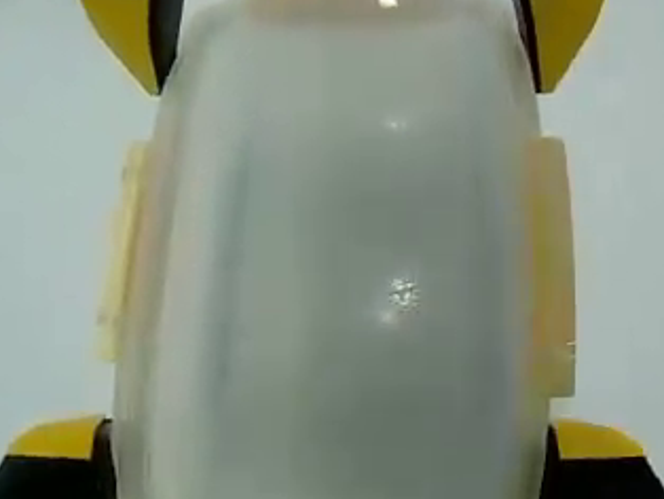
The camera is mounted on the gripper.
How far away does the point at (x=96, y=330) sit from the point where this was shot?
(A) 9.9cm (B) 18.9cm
B
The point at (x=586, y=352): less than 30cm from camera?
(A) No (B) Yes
B
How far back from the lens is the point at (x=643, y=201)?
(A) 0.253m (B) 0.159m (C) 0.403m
B
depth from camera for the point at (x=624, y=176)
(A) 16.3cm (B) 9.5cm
A
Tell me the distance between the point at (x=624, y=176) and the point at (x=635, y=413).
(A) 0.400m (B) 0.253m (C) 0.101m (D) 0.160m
C
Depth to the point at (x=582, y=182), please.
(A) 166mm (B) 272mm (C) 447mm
A
